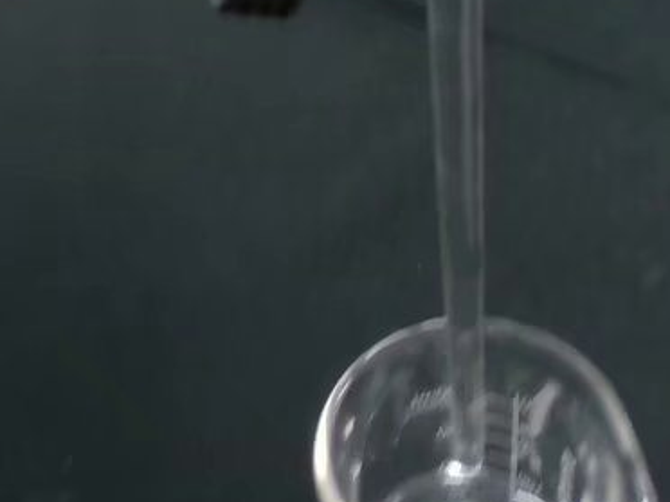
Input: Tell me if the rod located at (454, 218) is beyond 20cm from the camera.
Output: yes
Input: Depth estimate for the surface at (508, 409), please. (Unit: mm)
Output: 281mm
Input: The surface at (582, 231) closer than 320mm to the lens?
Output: no
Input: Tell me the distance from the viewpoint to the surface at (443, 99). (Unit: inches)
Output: 18.2in
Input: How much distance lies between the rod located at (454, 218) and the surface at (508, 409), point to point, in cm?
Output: 14.7cm
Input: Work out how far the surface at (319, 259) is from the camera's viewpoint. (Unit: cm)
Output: 41.1cm
